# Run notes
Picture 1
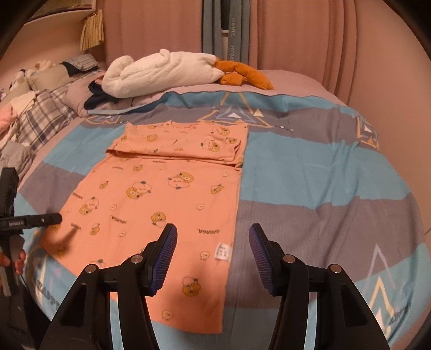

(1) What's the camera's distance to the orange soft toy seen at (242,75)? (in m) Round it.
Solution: 0.65 metres
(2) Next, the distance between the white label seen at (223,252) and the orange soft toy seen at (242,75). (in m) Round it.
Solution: 0.76 metres
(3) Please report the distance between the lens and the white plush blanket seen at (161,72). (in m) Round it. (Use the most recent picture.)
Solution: 0.52 metres
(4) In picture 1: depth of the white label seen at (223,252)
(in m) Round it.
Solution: 0.20 metres
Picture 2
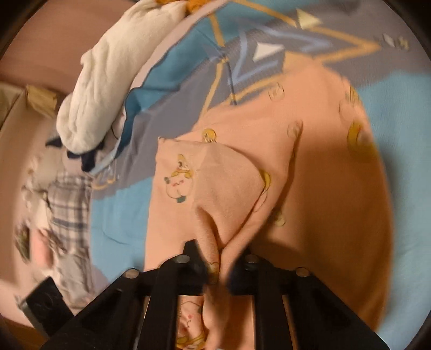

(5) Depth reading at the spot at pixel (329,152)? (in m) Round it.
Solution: 0.08 metres
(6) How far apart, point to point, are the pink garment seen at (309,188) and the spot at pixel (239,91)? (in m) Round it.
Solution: 0.13 metres
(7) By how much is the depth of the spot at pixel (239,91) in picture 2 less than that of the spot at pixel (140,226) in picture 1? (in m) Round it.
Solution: 0.07 metres
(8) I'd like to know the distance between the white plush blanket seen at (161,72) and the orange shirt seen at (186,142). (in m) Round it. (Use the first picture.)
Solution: 0.39 metres
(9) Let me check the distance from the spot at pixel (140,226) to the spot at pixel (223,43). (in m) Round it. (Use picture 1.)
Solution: 1.40 metres
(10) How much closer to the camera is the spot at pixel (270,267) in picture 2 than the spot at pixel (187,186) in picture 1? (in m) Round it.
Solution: 0.22 metres
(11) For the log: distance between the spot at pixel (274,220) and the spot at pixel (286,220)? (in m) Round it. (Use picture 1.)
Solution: 0.02 metres
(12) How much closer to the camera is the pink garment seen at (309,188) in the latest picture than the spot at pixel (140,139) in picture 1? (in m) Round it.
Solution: 0.30 metres
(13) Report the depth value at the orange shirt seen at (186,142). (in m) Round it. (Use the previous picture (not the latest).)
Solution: 0.39 metres
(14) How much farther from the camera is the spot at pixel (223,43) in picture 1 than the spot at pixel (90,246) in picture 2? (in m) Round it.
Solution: 0.47 metres
